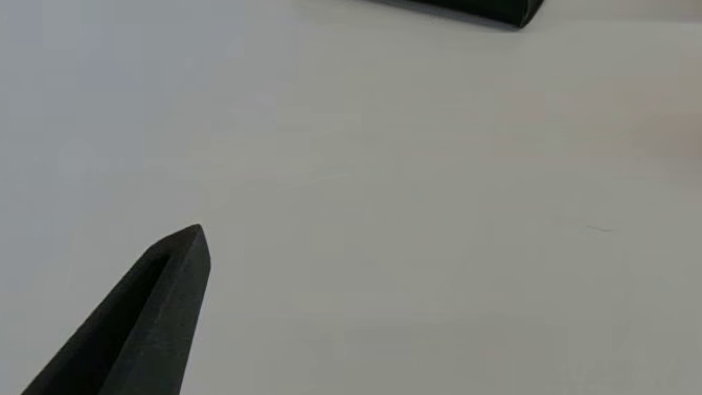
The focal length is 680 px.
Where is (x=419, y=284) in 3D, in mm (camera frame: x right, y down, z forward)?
(25, 32, 245)

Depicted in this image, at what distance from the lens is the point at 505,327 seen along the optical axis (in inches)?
8.87

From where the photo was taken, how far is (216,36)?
1.421ft

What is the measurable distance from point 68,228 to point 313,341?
0.399 ft

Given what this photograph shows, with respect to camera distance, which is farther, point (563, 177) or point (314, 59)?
point (314, 59)

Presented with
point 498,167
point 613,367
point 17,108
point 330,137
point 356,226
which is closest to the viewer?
point 613,367

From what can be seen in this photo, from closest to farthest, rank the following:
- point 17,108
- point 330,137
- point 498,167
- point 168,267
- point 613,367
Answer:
1. point 168,267
2. point 613,367
3. point 498,167
4. point 330,137
5. point 17,108

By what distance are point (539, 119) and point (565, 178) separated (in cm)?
5.1

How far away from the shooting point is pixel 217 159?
1.051ft

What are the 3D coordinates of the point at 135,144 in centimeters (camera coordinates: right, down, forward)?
(-10.1, -2.4, 33.6)

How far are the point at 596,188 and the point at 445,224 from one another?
0.072 meters

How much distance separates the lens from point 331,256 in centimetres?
26.1

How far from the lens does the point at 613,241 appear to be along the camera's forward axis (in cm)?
25.8

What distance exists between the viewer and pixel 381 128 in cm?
33.7

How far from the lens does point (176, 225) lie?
0.926 feet

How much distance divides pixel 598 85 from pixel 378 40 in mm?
134

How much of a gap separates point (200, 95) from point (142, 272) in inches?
10.98

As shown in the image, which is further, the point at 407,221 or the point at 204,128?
the point at 204,128

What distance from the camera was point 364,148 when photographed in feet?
1.059

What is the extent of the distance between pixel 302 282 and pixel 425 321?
0.161ft

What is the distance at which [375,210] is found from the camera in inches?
11.18

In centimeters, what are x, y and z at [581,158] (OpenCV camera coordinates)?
(10.7, -1.8, 30.7)
